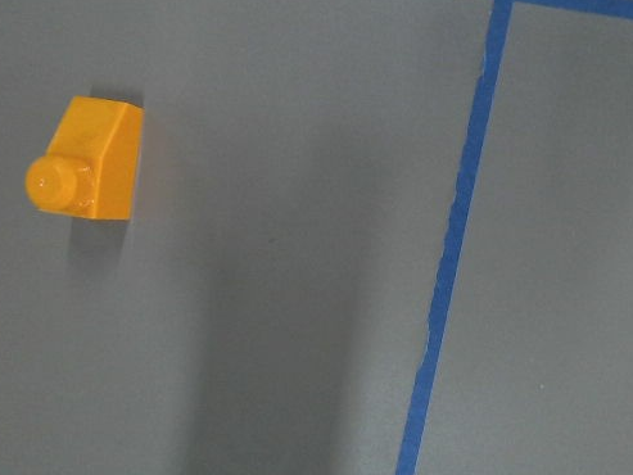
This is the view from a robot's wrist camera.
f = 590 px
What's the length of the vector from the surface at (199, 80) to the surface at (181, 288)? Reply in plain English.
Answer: From the surface at (199, 80) to the surface at (181, 288) it is 11.6 cm.
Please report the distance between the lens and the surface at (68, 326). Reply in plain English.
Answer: The z-distance from the camera to the surface at (68, 326) is 35.0 cm.
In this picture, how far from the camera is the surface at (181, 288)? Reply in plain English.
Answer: From where the picture was taken, the surface at (181, 288) is about 33.8 cm away.
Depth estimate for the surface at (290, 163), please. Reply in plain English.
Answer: From the viewpoint of this photo, the surface at (290, 163) is 32.6 cm away.
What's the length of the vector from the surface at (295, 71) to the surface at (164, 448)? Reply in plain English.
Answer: Straight-line distance, the surface at (295, 71) to the surface at (164, 448): 22.4 cm.
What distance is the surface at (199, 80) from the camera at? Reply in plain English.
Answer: The camera is separated from the surface at (199, 80) by 33.2 cm.
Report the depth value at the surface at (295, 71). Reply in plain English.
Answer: The camera is separated from the surface at (295, 71) by 32.3 cm.
